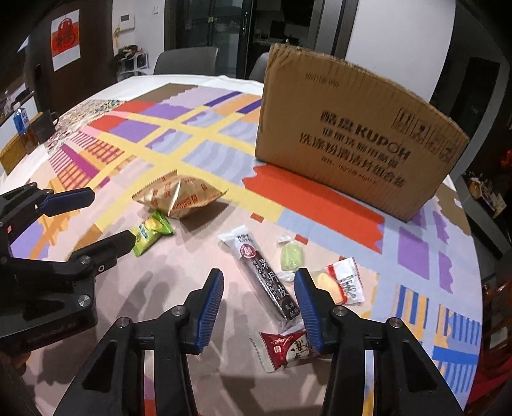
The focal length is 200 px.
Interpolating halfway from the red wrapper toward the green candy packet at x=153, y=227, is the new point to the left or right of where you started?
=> left
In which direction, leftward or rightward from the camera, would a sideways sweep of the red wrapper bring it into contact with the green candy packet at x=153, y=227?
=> leftward
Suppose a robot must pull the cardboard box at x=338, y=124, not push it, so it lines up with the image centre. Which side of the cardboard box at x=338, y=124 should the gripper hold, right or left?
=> left
